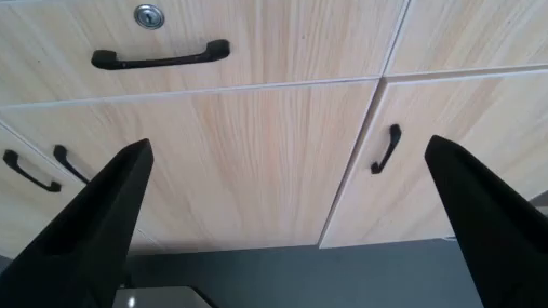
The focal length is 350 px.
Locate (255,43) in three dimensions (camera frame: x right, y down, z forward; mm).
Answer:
(-17, -103, 330)

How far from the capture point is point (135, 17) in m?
0.29

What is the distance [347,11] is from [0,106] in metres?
0.38

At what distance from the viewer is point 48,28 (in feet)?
0.96

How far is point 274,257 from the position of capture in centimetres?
102.9

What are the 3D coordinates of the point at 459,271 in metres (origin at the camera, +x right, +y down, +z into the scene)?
(0.539, 0.342, 1.018)

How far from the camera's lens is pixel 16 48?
0.31 m

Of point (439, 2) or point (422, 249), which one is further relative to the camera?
point (422, 249)

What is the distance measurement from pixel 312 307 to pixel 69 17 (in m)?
0.91

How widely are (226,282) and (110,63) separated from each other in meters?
0.81

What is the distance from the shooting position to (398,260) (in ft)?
3.39

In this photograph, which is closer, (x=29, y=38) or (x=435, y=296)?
(x=29, y=38)

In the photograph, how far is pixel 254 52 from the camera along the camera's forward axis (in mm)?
340

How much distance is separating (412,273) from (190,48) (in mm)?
949

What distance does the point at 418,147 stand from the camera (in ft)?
1.79

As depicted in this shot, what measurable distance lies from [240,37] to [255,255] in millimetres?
815

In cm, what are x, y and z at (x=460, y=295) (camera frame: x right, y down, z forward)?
(52.6, 39.9, 98.6)

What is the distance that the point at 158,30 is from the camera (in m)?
0.31

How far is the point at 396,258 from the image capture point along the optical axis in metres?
1.04

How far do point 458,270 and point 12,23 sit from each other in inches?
44.96
